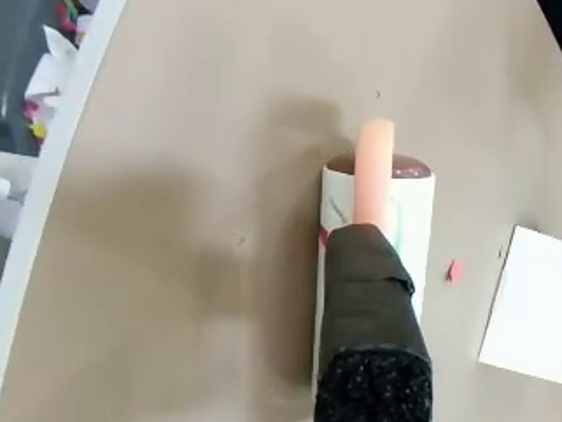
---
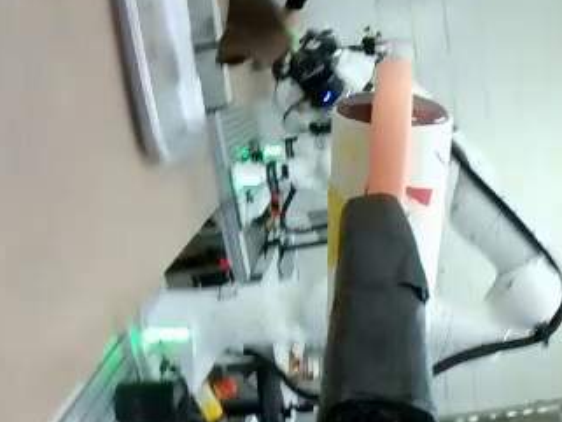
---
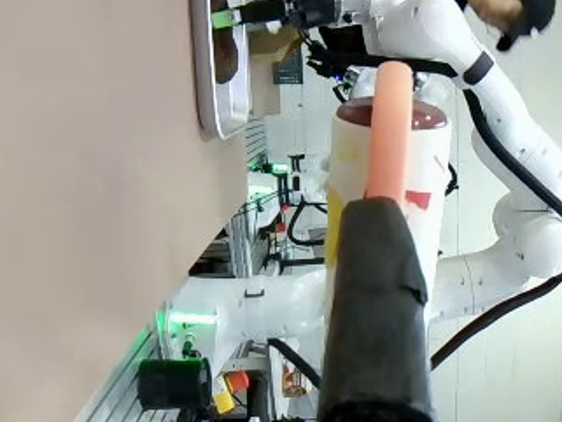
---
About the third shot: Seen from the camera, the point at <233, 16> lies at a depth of 0.831 m.
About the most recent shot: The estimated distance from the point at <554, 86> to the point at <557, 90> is 0.035 m.
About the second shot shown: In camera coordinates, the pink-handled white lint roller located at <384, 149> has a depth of 0.180 m.
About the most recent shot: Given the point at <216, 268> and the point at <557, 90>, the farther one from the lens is the point at <557, 90>.
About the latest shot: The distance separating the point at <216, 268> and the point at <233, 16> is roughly 1.764 m.
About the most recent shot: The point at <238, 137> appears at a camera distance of 1.170 m.
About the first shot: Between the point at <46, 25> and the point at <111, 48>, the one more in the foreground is the point at <111, 48>.
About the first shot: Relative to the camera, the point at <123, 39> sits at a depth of 0.177 m.
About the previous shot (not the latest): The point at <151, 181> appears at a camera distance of 0.832 m.
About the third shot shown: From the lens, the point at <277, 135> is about 4.261 m away.
